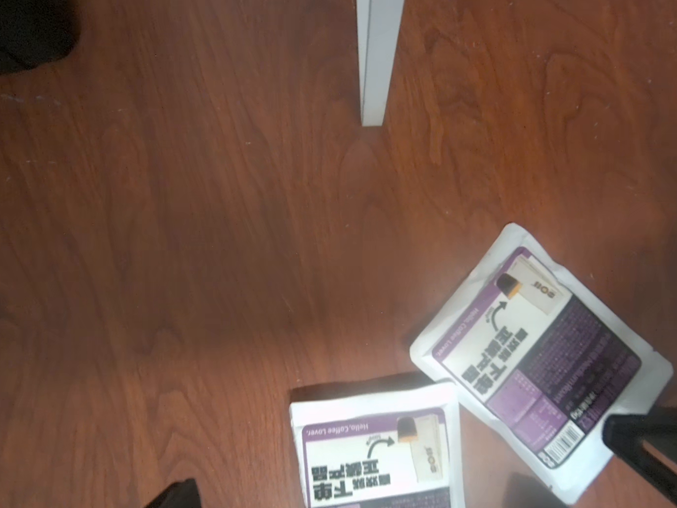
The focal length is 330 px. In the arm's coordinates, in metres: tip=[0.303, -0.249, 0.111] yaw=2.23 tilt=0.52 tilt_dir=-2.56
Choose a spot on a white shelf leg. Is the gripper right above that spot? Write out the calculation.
White shelf leg: pixel (375, 59)
Where the gripper would land: (349, 405)
Gap right in the picture ≈ 0.011 m
Gap up in the picture ≈ 0.145 m
Picture right, in the arm's axes = (cos(yaw), sin(yaw)) = (cos(2.23), sin(2.23)) = (-0.612, 0.790)
Picture up, in the arm's axes = (-sin(yaw), cos(yaw)) = (-0.790, -0.612)
Move = gap right · picture right + gap up · picture up = 0.011 · (-0.612, 0.790) + 0.145 · (-0.790, -0.612) = (-0.121, -0.080) m
New position = tip + move = (0.303, -0.249) + (-0.121, -0.080) = (0.182, -0.329) m
Distance to move = √((-0.121)² + (-0.080)²) = 0.145 m
Lined up (within 0.02 m)? 0.145 ≥ 0.02, so no
